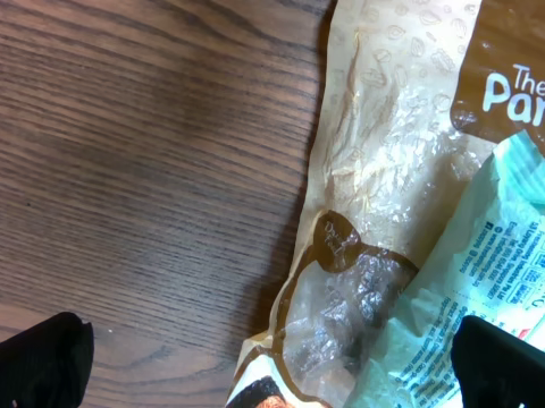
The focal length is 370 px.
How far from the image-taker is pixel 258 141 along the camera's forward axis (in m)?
0.149

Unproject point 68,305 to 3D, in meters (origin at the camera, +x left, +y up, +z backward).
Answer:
(0.100, -0.050, -0.178)

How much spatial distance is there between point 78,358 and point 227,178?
0.086 m

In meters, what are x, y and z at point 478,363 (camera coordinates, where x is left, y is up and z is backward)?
(-0.048, -0.037, -0.086)

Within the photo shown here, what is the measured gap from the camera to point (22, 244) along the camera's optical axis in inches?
6.57

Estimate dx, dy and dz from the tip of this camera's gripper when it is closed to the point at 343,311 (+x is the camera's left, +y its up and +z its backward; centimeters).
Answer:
(-3.0, -0.7, -4.5)

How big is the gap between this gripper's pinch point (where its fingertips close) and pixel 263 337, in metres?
0.075

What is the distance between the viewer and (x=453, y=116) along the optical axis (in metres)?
0.116

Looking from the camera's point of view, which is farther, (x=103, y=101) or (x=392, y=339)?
(x=103, y=101)

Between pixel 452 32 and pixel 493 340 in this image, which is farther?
pixel 452 32

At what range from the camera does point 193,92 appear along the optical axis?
0.469 feet

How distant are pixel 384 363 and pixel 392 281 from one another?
2.7 centimetres

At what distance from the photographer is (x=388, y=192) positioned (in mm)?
124

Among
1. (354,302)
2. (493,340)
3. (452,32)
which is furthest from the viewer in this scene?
(354,302)

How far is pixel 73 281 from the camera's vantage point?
173 millimetres

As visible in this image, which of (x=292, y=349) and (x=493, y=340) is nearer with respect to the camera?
(x=493, y=340)

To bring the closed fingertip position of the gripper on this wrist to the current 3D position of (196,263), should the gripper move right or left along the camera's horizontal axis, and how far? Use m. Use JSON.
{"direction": "left", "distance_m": 0.031}

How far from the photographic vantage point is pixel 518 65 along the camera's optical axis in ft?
0.389

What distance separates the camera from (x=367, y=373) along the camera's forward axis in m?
0.129

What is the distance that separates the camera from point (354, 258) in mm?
132

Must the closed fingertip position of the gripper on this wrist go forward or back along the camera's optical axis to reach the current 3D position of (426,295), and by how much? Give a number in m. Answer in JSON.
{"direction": "forward", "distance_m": 0.019}

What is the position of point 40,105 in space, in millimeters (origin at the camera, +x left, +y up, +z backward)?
(94, 40, -145)

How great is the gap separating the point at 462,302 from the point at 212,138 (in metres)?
0.105

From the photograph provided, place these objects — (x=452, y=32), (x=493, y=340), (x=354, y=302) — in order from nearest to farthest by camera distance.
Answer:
1. (x=493, y=340)
2. (x=452, y=32)
3. (x=354, y=302)

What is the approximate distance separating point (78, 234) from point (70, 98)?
2.37 inches

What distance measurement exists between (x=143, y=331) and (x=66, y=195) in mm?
76

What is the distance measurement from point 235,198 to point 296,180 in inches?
1.07
